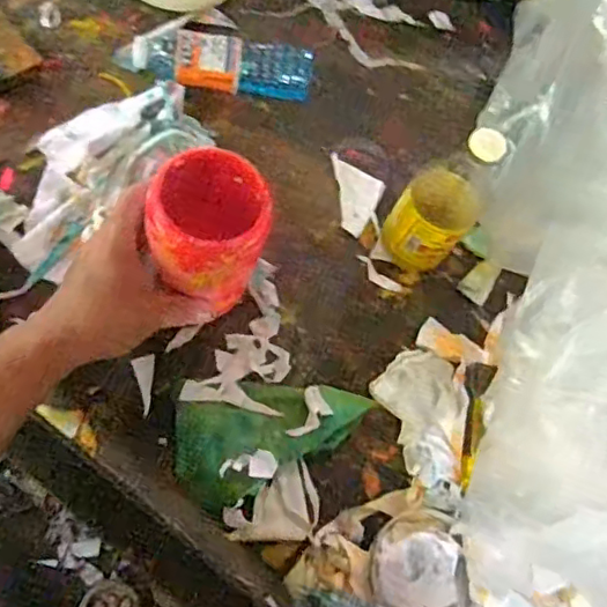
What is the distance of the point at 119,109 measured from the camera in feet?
2.105

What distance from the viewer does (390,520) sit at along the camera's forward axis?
1.821 ft

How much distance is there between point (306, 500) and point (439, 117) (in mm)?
434

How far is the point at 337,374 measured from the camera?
608 millimetres

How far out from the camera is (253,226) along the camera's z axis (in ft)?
1.558

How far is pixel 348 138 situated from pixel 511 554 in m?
0.422

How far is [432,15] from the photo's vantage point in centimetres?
81.9

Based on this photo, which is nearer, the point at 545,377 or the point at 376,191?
the point at 545,377

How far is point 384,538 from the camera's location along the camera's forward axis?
54.2 centimetres

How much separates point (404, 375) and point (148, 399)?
8.89 inches

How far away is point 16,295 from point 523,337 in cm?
42.4

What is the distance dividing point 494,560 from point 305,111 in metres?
0.463

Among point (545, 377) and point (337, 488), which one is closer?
point (545, 377)

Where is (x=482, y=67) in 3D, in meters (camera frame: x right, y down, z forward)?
(0.209, -0.279, 0.785)

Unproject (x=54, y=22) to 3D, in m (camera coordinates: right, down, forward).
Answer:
(-0.275, -0.310, 0.688)

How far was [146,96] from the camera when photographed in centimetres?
64.9

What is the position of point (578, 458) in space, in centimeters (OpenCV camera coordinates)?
(19.9, 11.2, 50.8)

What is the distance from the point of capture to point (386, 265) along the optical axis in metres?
0.657

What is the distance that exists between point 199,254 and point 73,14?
415 mm

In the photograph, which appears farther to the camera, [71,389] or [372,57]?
[372,57]

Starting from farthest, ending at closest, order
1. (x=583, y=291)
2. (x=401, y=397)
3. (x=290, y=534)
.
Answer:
(x=401, y=397), (x=290, y=534), (x=583, y=291)

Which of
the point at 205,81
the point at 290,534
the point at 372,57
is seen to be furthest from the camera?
the point at 372,57

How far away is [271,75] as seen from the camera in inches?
27.12
